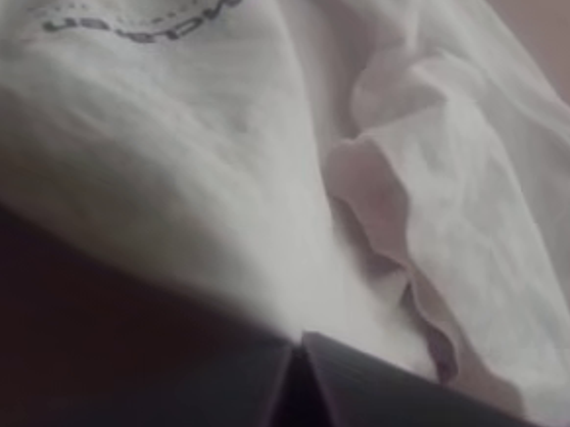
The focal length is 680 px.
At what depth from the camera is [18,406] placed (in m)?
0.245

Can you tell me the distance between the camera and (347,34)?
295 mm

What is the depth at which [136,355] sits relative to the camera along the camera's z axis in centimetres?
26.0

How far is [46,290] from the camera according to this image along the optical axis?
26.0 centimetres

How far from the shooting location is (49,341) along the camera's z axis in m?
0.255

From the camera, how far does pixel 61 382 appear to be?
251 mm
